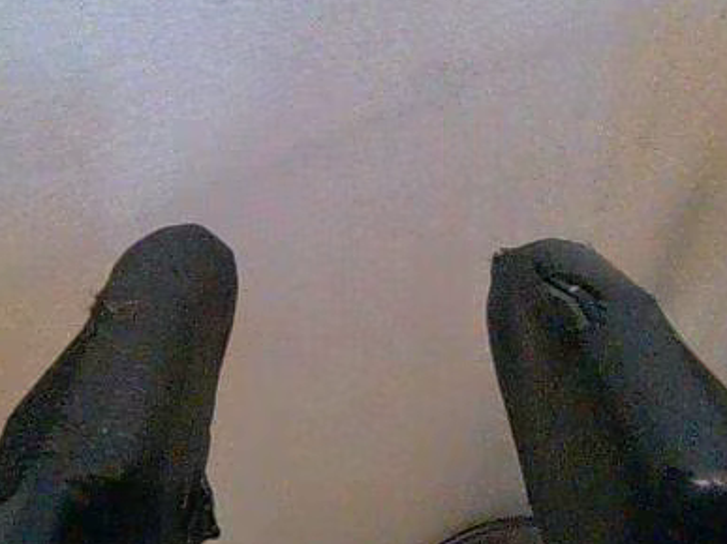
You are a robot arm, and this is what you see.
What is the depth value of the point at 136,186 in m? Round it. 0.25
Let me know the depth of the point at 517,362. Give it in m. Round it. 0.09
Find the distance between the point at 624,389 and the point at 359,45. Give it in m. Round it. 0.20
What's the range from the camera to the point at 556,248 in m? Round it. 0.09
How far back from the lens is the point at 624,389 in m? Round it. 0.07
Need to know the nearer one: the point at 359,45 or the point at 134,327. point at 134,327
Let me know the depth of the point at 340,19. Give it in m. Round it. 0.24
